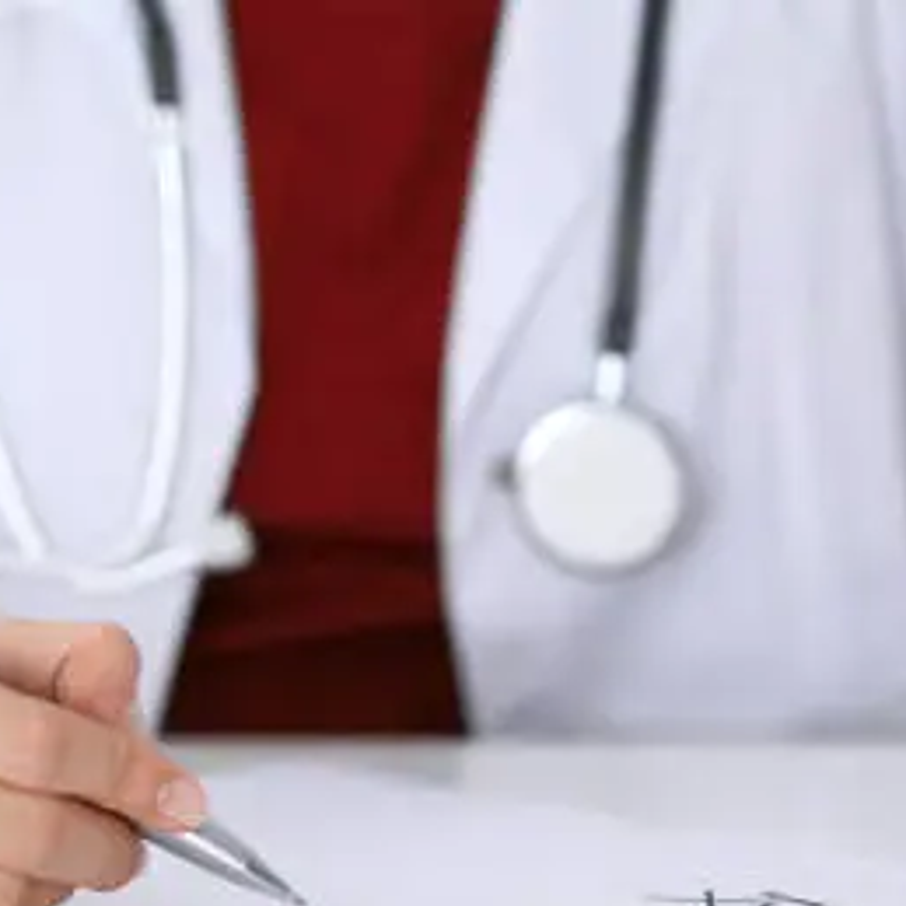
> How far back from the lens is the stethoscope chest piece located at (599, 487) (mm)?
About 1203 mm
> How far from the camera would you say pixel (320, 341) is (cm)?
About 122.7 cm
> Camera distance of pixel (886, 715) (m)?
About 1.269 m
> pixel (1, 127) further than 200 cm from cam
Nope
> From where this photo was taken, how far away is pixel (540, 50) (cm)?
About 122.4 cm
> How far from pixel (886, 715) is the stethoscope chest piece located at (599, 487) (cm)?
About 11.8 cm
